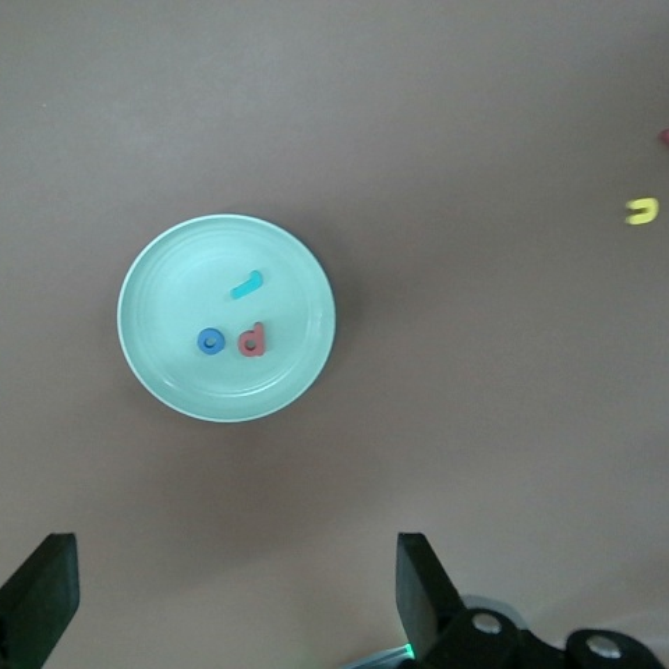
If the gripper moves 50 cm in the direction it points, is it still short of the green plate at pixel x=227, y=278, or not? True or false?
false
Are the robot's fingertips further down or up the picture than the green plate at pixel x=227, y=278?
down
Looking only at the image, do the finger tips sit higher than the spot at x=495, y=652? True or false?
true
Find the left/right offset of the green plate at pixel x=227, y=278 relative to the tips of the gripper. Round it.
left 3 cm
